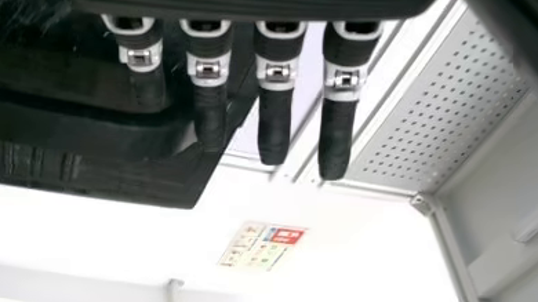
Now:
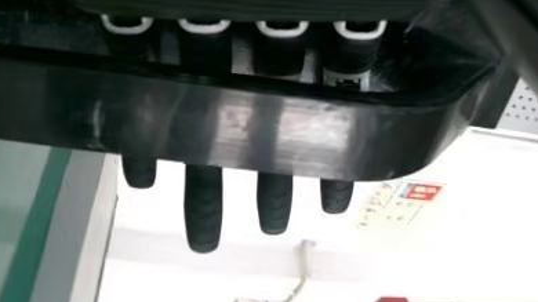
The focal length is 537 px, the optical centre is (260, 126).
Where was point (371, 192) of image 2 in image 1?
[236, 235]
